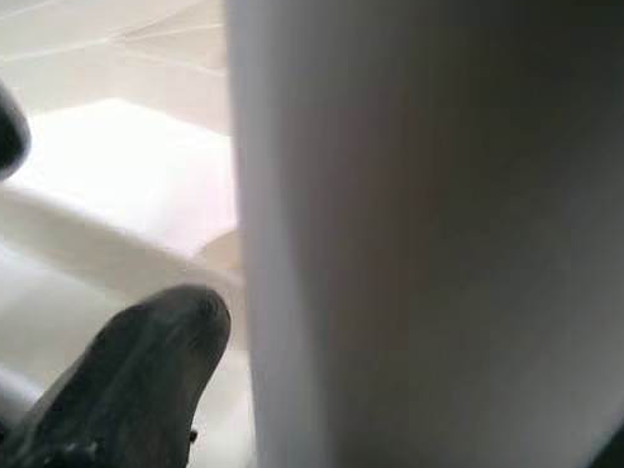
dist the surface at x=153, y=342 to the surface at x=212, y=302 (metres)	0.017
camera range to the surface at x=539, y=67 (metres)	0.050
the surface at x=153, y=342 range from camera (metres)	0.069
the surface at x=82, y=434 range from camera (metres)	0.056
the surface at x=447, y=44 depth (from camera) (metres)	0.054
additional distance the surface at x=212, y=302 beyond the surface at x=479, y=117 (metres)	0.029
depth at the surface at x=528, y=58 (metres)	0.050
